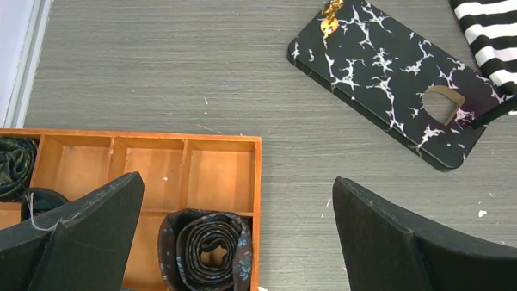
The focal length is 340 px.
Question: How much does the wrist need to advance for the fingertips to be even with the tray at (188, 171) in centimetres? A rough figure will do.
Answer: 15 cm.

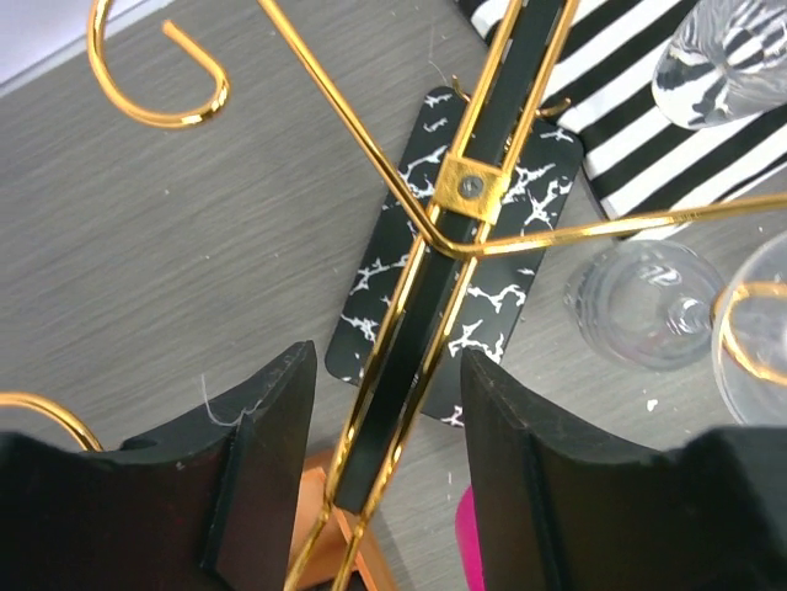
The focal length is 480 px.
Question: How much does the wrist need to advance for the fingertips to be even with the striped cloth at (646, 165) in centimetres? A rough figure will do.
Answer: 25 cm.

